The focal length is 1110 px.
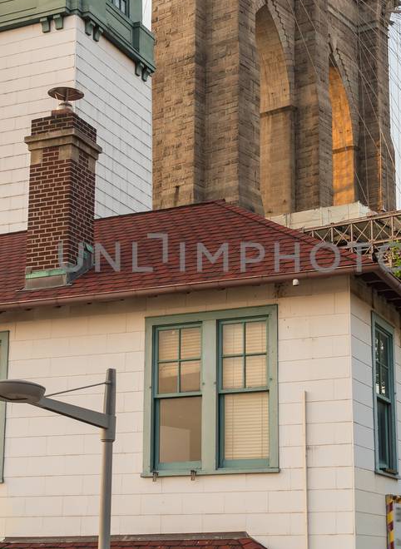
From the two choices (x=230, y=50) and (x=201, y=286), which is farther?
(x=230, y=50)

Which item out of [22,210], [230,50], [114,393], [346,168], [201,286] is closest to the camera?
[114,393]

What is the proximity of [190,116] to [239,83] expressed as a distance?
2.87m

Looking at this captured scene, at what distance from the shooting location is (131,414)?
1371cm

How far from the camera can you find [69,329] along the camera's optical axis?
14.4 meters

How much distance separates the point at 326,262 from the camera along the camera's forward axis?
12795 millimetres

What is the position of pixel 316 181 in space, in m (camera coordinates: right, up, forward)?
(6.15, 4.92, 58.74)

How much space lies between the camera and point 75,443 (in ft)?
45.9

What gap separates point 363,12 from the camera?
72.7m

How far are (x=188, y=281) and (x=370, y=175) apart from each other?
59489 millimetres

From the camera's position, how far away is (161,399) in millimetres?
13688

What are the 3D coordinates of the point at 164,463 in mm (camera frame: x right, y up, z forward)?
(-434, -2284, 13537)

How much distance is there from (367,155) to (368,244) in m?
22.8

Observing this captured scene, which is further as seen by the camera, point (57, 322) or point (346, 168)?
point (346, 168)

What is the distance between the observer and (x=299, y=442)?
12.6 m

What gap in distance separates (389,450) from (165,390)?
2.99 m

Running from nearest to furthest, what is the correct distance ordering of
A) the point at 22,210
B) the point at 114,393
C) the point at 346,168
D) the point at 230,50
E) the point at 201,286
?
the point at 114,393 → the point at 201,286 → the point at 22,210 → the point at 230,50 → the point at 346,168

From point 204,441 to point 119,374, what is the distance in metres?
1.48

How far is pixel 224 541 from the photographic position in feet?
41.6

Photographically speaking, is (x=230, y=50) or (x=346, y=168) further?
(x=346, y=168)

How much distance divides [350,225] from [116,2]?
27.1 meters

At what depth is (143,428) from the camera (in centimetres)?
1358

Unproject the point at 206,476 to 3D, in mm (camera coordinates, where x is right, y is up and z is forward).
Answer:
(76, -2351, 13056)
